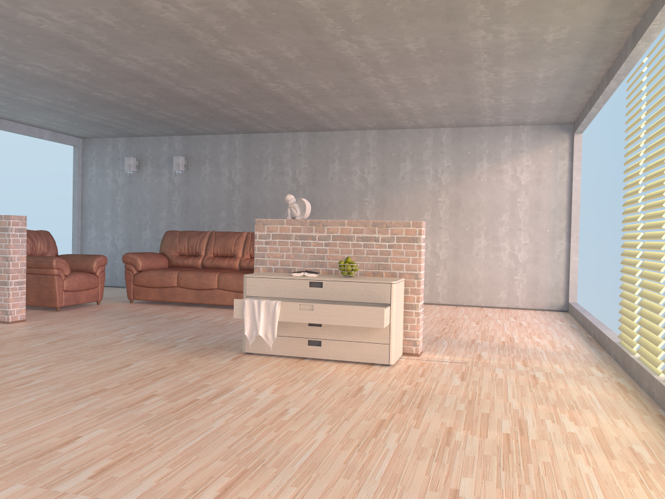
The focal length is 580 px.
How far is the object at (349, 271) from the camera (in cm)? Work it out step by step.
Edge pixels: (338, 269), (358, 269)
Actual span: about 15.5 cm
Span in the image = 358 - 338 = 20 px
Depth = focal length * actual span / span in the image = 580 * 15.5 / 20 = 449.5 cm
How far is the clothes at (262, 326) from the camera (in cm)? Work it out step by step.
Edge pixels: (271, 300), (271, 348)
Actual span: about 34.9 cm
Span in the image = 348 - 300 = 48 px
Depth = focal length * actual span / span in the image = 580 * 34.9 / 48 = 421.7 cm
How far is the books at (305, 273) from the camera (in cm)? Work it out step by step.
Edge pixels: (291, 272), (320, 273)
Actual span: about 22.1 cm
Span in the image = sqrt((320 - 291)^2 + (273 - 272)^2) = 29 px
Depth = focal length * actual span / span in the image = 580 * 22.1 / 29 = 442.0 cm
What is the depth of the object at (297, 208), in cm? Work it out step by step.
Edge pixels: (287, 206), (311, 206)
Actual span: about 19.9 cm
Span in the image = 311 - 287 = 24 px
Depth = focal length * actual span / span in the image = 580 * 19.9 / 24 = 480.9 cm
